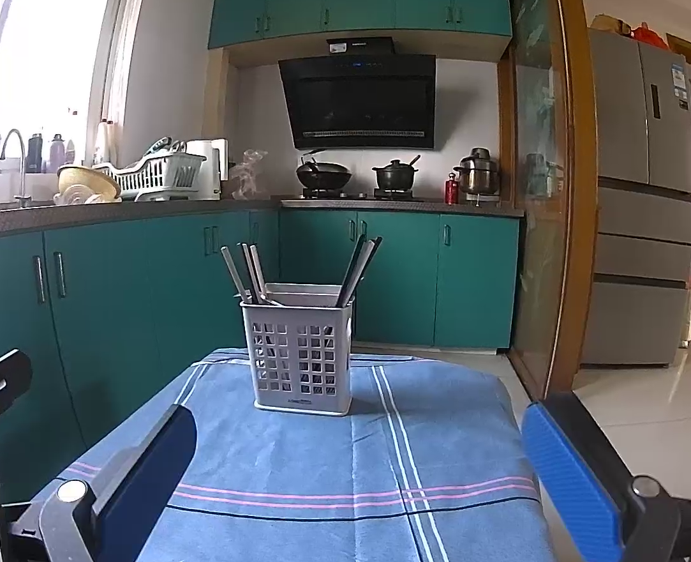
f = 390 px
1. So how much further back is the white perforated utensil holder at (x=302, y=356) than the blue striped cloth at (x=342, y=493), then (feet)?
Approx. 0.5 feet.
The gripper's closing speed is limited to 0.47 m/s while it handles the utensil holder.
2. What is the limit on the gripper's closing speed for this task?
0.47 m/s
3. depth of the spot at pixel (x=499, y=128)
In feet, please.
Approx. 7.5 feet.
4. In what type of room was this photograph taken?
A kitchen
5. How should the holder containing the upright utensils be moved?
It should be gripped securely by its sides and kept upright so that the utensils do not fall out.
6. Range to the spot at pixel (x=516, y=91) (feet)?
Approx. 6.5 feet.
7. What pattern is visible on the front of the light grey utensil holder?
A grid of small square openings
